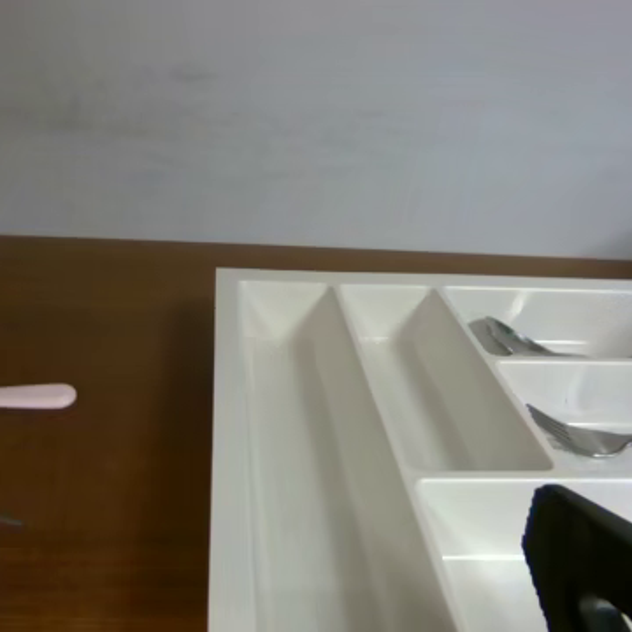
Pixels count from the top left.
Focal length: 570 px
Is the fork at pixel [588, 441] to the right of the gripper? Yep.
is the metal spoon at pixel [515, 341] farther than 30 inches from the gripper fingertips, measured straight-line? Nope.
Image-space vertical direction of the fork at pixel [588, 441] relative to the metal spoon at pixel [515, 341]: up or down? Down.
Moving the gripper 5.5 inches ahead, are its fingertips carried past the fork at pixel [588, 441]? Nope.
